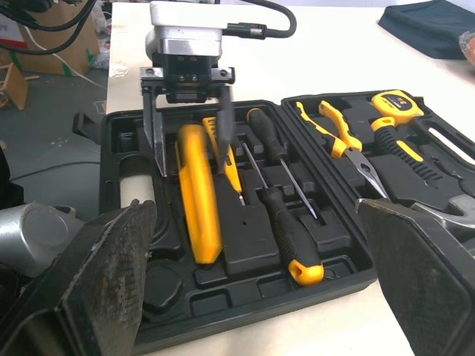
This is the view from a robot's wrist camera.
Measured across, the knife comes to 2.6 centimeters.
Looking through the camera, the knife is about 21.1 centimeters away.
